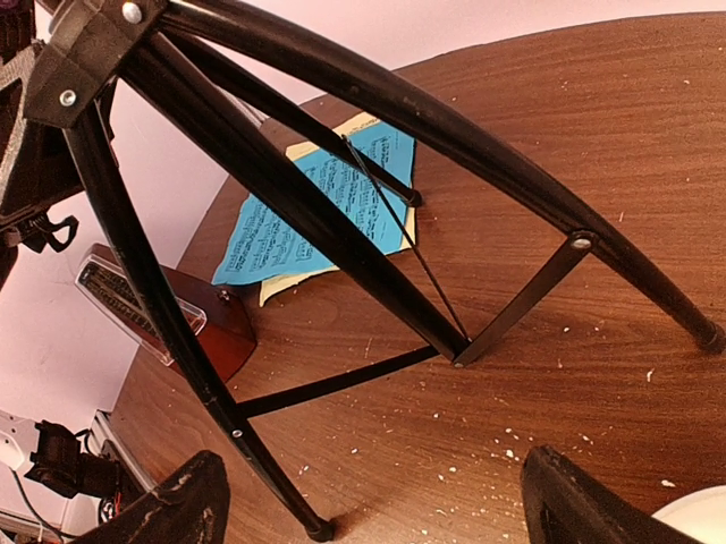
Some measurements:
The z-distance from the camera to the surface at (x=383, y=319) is 331 millimetres.
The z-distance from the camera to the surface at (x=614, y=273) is 234 millimetres.
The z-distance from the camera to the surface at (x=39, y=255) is 502 millimetres.
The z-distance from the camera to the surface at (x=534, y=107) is 360 millimetres.
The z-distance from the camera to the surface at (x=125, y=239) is 110 millimetres.
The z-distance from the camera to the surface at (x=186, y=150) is 718 millimetres.
